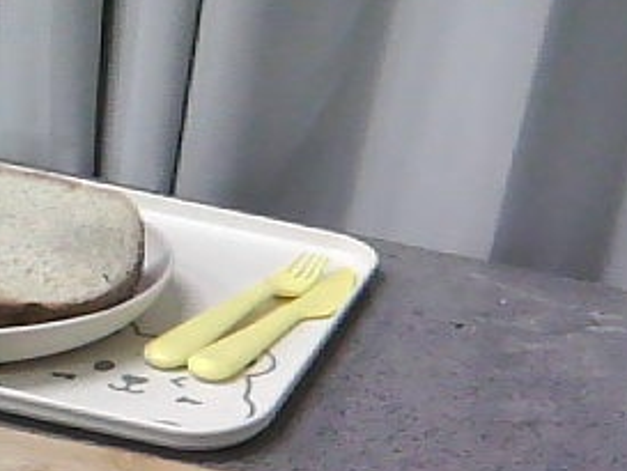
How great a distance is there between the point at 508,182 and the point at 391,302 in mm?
139

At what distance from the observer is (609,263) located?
2.580 ft

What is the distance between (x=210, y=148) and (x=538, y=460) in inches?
14.19

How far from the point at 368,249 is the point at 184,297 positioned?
12.5 centimetres

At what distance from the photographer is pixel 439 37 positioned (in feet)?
2.46

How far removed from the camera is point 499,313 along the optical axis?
654 millimetres

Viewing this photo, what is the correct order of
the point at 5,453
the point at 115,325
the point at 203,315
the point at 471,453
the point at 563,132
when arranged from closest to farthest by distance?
the point at 5,453 → the point at 471,453 → the point at 115,325 → the point at 203,315 → the point at 563,132

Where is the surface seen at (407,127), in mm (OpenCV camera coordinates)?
(65, -74, 782)

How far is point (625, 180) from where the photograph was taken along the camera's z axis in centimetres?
76.4

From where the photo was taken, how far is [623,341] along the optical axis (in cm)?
63.4

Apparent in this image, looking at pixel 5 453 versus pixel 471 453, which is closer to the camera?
pixel 5 453

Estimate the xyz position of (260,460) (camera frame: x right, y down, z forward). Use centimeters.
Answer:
(-2.2, 9.4, 47.6)

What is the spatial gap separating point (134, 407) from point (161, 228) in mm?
221

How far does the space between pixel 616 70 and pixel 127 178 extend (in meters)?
0.34

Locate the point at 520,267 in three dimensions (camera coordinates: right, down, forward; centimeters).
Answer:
(13.4, 2.0, 72.9)

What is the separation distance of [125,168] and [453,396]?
335 millimetres

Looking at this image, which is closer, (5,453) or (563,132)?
(5,453)

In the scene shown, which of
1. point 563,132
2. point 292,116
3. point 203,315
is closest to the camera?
point 203,315

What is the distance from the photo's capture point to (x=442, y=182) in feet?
2.52

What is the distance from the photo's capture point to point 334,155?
31.93 inches

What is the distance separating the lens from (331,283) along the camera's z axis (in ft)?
2.11

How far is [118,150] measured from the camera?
31.22 inches
